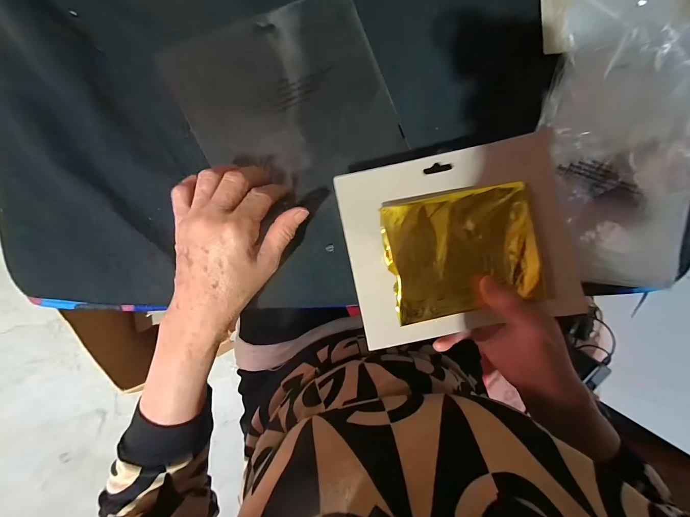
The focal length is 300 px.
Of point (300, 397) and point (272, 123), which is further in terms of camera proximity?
point (300, 397)

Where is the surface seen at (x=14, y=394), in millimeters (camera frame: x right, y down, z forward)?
(-1007, 414, 911)

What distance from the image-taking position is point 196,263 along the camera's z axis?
0.243 meters

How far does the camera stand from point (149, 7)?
0.281m

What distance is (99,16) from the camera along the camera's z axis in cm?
27.5

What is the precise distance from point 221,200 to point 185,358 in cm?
13.7

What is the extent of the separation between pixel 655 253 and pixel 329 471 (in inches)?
17.95

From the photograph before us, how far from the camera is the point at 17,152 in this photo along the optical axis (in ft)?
0.916

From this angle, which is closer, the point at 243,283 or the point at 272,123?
the point at 243,283

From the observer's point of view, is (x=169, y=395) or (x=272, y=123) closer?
(x=169, y=395)

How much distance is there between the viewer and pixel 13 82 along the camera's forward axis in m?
0.269

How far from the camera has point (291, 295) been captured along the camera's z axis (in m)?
0.326

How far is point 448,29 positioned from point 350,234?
24.4 cm

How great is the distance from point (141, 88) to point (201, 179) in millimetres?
123

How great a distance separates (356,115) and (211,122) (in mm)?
147

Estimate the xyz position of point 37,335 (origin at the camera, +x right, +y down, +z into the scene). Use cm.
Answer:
(-93.5, 23.5, 91.0)

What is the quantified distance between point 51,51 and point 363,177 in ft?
0.988

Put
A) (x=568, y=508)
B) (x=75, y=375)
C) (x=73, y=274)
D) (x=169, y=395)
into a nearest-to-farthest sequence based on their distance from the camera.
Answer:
(x=568, y=508) < (x=169, y=395) < (x=73, y=274) < (x=75, y=375)

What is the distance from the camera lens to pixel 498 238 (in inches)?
10.51

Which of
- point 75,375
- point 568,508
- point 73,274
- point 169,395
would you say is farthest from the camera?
point 75,375

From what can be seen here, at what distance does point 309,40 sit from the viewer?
29.5 centimetres

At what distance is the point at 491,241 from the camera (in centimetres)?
26.7

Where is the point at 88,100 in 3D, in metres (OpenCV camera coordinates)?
(-0.239, -0.147, 0.279)
